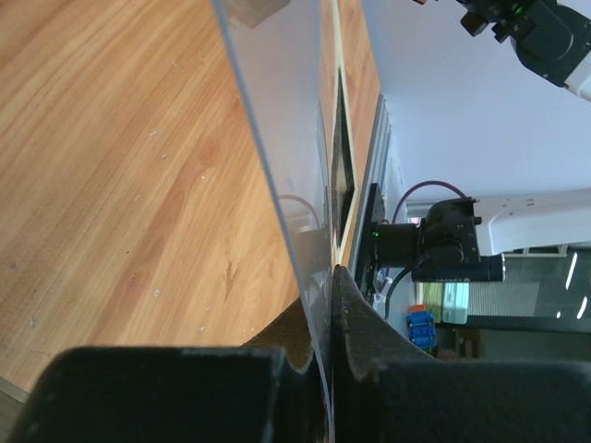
Can you tell how far the surface at [582, 239] is from the camera?
17.2 inches.
Can you tell how far the surface at [570, 337] is from the camera?
155.8 inches.
Can you tell how far the surface at [540, 172] is from the camera?
30.1 inches.
Can you tell how far the surface at [408, 327] is from the camera?
31.8 inches.
